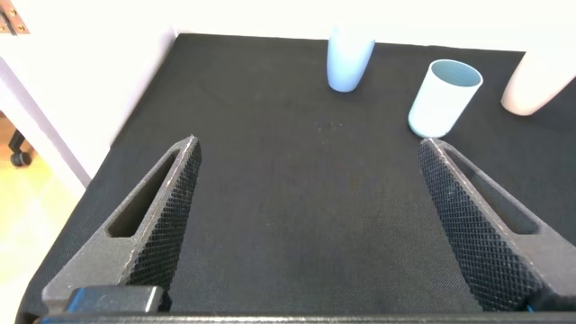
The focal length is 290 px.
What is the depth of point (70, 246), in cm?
31.0
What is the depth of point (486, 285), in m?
0.080
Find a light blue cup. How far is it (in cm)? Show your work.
Pixel: (349, 62)
Edge pixels: (341, 91), (354, 28)
Apparent size = sqrt((354 - 341)^2 + (91 - 28)^2) = 64 px
True size: about 10.7 cm
Depth = focal length * true size / apparent size = 290 * 10.7 / 64 = 48.5 cm
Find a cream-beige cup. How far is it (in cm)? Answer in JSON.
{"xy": [538, 90], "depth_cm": 45.5}
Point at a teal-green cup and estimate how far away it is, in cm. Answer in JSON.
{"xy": [443, 97], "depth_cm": 38.9}
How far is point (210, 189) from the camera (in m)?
0.370
